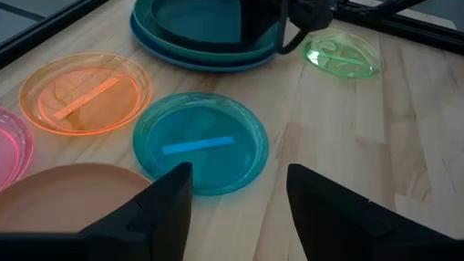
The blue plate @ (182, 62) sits thirty-five centimetres from the gripper's fingertips.
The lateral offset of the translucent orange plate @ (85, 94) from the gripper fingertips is eighteen centimetres to the left.
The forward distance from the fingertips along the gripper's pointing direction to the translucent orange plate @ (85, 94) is twenty-eight centimetres.
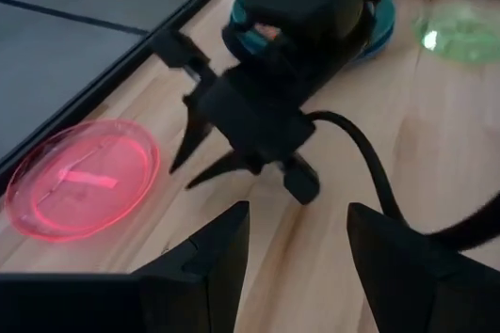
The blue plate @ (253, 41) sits thirty-nine centimetres from the gripper's fingertips.
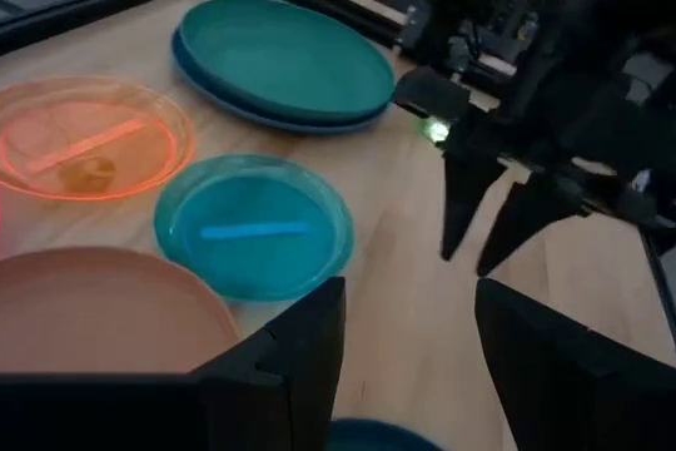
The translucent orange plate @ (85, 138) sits thirty-seven centimetres from the gripper's fingertips.
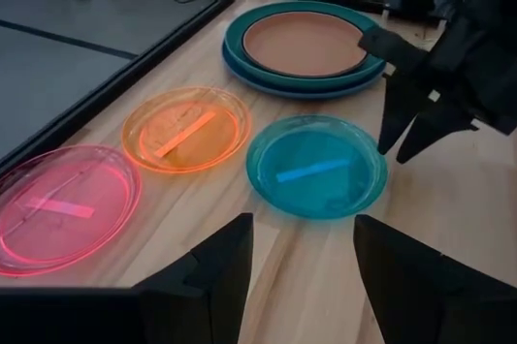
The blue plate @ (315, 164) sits twenty-six centimetres from the gripper's fingertips.
